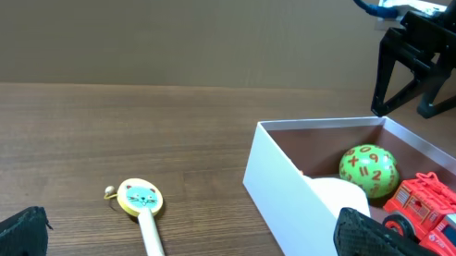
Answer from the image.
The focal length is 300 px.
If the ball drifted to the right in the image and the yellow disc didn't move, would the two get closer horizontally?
no
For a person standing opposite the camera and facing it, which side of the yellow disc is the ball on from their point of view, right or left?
left
